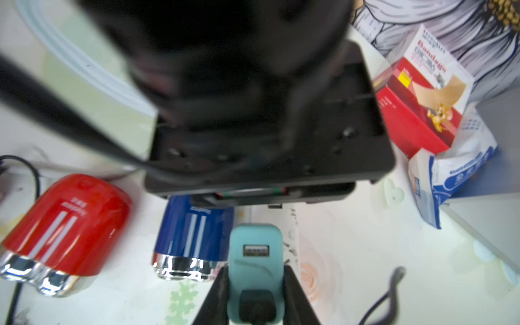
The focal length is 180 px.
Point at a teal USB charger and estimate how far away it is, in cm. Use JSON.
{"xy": [255, 270], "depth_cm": 7.4}
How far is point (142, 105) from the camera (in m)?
0.174
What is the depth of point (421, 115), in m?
0.205
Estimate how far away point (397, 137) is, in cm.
23.6
